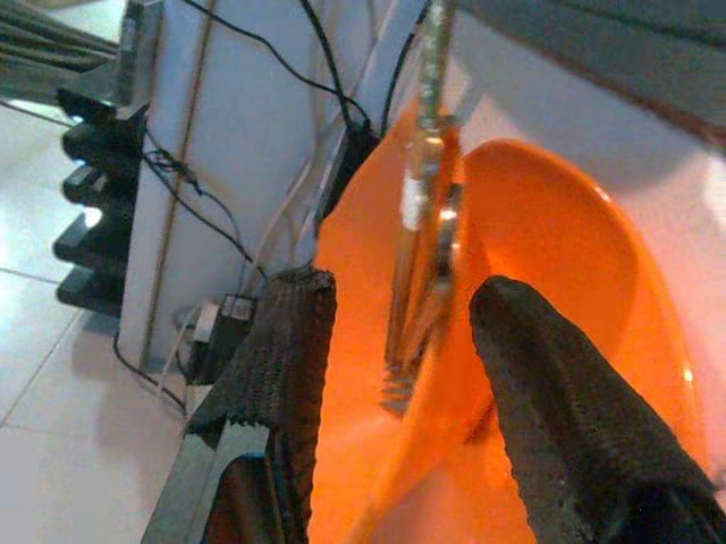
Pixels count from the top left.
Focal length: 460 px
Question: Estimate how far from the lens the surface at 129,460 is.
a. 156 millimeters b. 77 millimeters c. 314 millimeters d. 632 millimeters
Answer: d

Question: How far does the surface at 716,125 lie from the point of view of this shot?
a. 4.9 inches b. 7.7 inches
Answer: a

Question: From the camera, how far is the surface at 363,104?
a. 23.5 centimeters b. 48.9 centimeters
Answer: b

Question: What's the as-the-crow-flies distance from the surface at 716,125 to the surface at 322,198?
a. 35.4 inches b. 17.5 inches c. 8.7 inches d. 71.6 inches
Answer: b

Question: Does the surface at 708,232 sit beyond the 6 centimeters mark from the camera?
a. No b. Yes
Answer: b

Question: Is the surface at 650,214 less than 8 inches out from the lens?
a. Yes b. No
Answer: a

